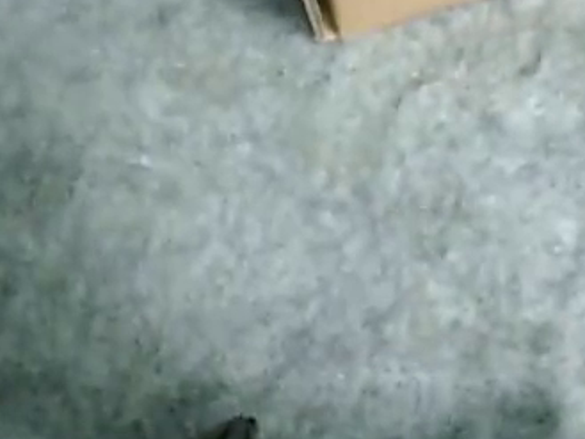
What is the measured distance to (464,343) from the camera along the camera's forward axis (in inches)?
5.23

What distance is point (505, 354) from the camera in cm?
13.2

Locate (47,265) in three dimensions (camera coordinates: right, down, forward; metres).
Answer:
(-0.045, 0.009, 0.147)

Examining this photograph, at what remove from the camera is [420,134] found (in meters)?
0.142

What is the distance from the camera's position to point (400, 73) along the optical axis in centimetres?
14.5

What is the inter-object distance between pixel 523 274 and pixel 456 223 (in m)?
0.014

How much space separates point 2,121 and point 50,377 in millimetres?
49

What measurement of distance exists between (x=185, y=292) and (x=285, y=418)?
2.9 cm

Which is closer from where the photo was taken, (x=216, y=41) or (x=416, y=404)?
(x=416, y=404)

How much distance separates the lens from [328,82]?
147 millimetres

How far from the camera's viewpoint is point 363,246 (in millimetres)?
139

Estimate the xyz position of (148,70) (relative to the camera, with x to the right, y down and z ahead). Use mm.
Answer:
(-27, -27, 153)

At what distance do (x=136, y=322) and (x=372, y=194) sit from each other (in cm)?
4.8

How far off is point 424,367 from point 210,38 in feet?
0.235

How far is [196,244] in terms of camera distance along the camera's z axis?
0.472ft

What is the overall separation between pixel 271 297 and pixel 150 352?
0.077ft

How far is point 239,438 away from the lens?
113mm

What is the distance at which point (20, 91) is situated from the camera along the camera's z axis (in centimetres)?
15.6

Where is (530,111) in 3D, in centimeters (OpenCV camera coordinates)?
(4.1, -1.9, 14.0)

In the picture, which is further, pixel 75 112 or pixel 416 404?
pixel 75 112
